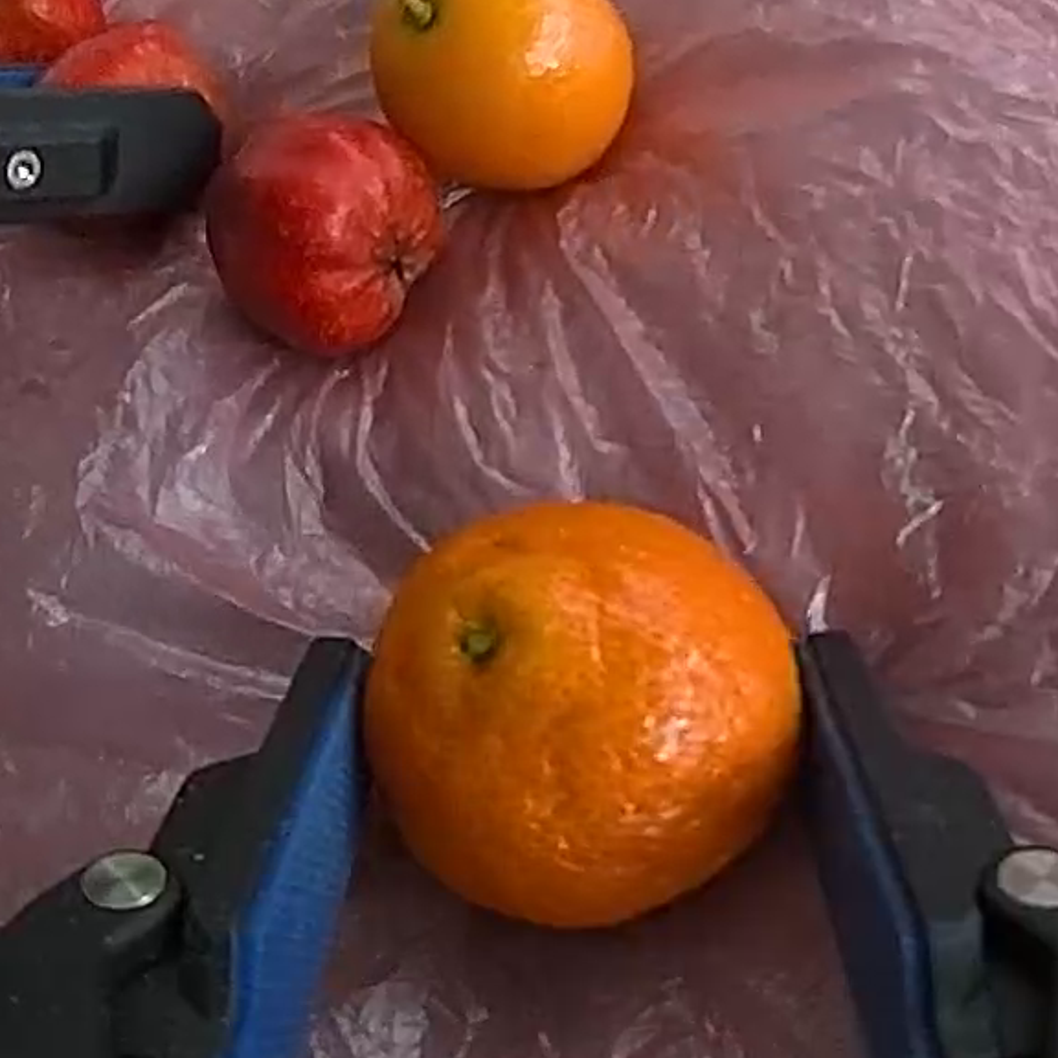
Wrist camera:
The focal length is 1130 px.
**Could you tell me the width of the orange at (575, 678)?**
My estimate is 3.9 cm.

